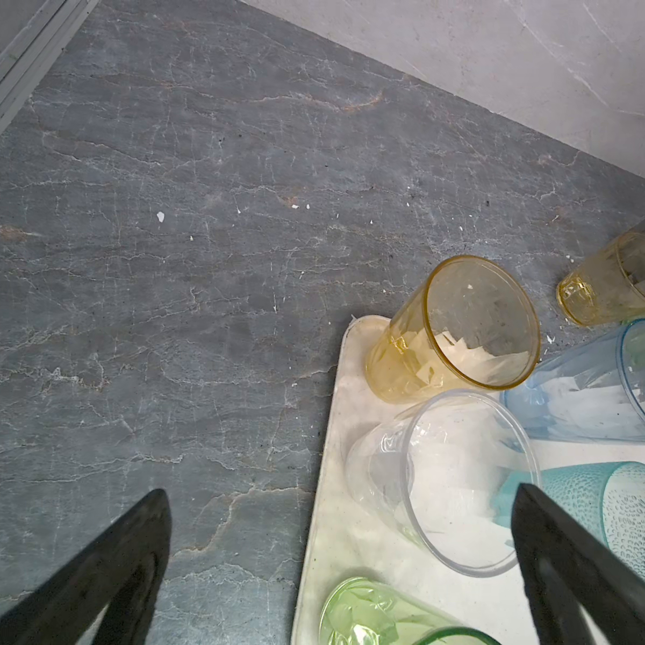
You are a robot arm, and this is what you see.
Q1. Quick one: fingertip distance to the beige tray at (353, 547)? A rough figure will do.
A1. About 9 inches

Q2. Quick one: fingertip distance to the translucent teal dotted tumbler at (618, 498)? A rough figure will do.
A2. About 9 inches

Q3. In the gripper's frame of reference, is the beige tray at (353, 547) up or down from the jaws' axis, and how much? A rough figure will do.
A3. 8 inches down

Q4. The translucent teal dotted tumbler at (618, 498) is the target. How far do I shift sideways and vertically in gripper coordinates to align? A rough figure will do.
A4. 7 inches right / 5 inches down

